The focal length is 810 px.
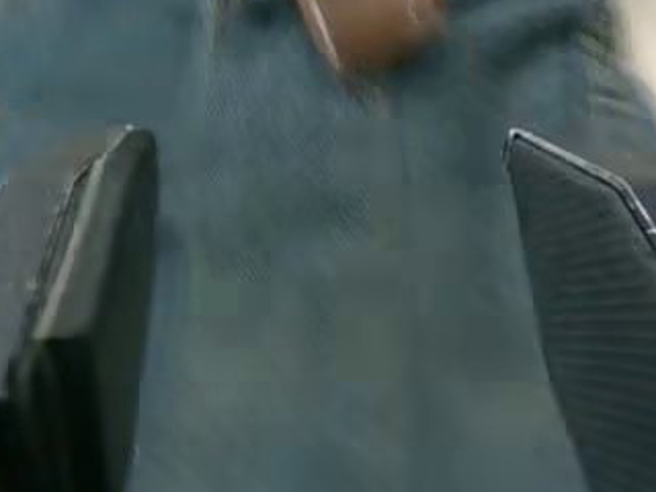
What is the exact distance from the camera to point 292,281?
163mm

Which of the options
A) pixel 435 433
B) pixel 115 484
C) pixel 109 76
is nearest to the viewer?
pixel 115 484

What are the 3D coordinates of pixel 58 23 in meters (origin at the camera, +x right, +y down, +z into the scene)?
(-0.087, -0.071, 0.249)

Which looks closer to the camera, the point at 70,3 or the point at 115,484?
the point at 115,484

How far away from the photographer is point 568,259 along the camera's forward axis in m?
0.085

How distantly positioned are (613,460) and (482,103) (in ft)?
0.366

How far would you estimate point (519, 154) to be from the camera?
0.096 metres

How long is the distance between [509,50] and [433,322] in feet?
0.226

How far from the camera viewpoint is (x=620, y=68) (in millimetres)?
177

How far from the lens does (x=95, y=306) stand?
0.199ft

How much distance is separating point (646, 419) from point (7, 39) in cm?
23.6

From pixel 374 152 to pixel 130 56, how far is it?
0.096 metres

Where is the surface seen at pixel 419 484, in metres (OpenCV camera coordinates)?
(0.014, 0.037, 0.134)

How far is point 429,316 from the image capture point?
0.496 ft

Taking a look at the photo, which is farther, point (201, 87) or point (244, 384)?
point (201, 87)

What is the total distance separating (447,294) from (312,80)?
0.067 meters

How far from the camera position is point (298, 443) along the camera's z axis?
14.5 centimetres

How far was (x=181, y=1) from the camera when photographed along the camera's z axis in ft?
0.799

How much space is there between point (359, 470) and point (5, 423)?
3.61 inches

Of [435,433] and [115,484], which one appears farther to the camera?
[435,433]

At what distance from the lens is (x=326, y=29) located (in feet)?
0.588

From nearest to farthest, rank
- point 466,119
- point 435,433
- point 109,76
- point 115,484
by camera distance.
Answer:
point 115,484 < point 435,433 < point 466,119 < point 109,76

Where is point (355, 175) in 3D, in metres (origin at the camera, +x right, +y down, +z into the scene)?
(0.005, -0.015, 0.172)
